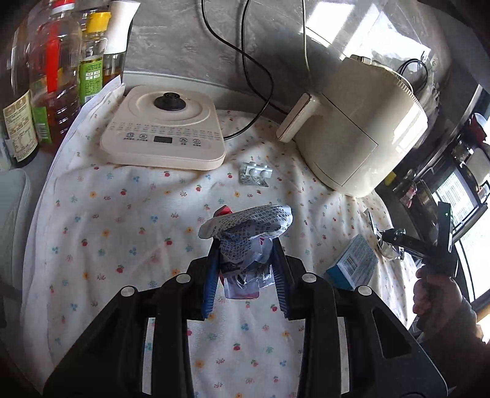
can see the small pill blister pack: Yes.
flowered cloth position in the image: (122, 214)
